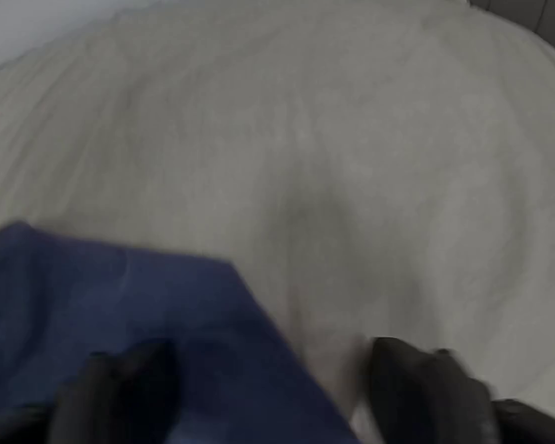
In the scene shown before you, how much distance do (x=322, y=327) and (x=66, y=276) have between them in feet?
0.46

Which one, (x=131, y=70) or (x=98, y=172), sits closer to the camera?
(x=98, y=172)

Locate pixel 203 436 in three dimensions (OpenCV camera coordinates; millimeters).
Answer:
(-31, 89, 93)

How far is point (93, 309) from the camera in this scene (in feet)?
0.40

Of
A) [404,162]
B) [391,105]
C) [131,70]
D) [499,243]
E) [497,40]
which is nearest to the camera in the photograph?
[499,243]

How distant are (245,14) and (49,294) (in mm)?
412

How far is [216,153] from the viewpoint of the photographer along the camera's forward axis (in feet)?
0.55

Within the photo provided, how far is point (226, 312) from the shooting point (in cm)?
12.0

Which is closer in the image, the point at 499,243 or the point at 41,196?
the point at 499,243

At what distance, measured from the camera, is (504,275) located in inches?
4.52

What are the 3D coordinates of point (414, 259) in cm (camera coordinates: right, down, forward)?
(6.5, 1.8, 12.5)

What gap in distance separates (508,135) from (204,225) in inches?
9.07

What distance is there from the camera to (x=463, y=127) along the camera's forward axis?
0.564 ft

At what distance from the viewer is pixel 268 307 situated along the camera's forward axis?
118 mm

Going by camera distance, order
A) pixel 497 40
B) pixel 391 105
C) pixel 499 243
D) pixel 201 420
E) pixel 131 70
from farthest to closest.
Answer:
pixel 497 40
pixel 131 70
pixel 391 105
pixel 499 243
pixel 201 420

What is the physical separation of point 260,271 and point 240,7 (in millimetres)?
447

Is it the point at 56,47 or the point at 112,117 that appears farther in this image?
the point at 56,47

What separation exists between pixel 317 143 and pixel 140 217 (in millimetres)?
112

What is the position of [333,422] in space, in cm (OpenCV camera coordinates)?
(2.2, 8.1, 9.5)

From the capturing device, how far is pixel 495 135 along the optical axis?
0.547 ft

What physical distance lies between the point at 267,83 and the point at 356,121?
0.263 ft

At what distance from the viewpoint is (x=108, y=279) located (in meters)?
0.13

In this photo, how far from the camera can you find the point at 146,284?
0.418 ft
